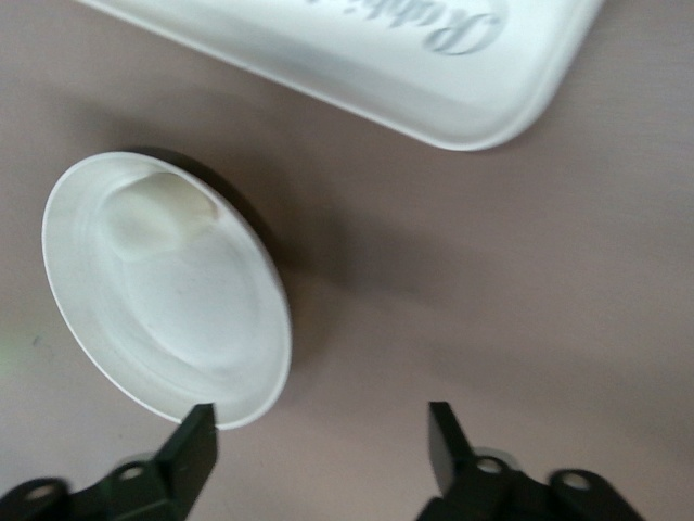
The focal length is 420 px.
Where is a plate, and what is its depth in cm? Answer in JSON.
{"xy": [165, 281], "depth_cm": 29.7}
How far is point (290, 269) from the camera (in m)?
0.26
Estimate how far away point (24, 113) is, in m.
0.29
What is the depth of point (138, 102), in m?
0.26
